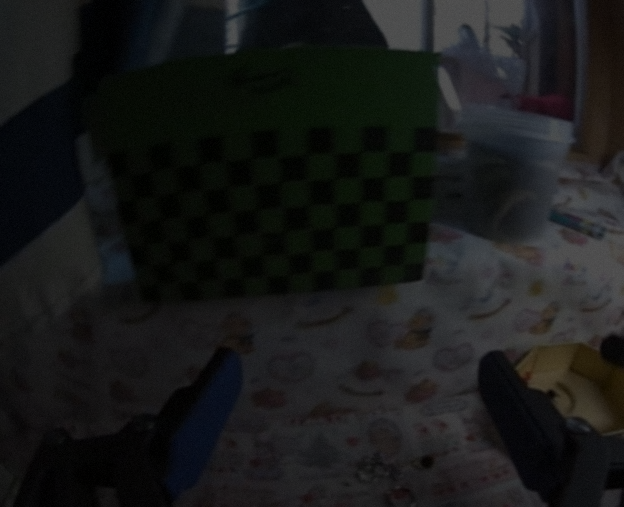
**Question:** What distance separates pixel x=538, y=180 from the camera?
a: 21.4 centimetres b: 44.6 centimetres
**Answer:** a

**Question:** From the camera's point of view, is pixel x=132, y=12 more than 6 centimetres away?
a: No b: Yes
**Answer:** b

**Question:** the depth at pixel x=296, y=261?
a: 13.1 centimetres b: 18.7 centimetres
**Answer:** b

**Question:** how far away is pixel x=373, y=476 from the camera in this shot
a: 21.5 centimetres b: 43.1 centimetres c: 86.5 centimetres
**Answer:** a

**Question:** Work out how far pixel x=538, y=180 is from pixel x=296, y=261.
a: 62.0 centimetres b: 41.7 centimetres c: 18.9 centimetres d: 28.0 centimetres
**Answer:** c

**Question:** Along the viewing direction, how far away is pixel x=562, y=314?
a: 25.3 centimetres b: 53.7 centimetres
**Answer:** a

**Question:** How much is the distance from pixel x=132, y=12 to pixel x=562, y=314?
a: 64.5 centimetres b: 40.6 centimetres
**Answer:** b

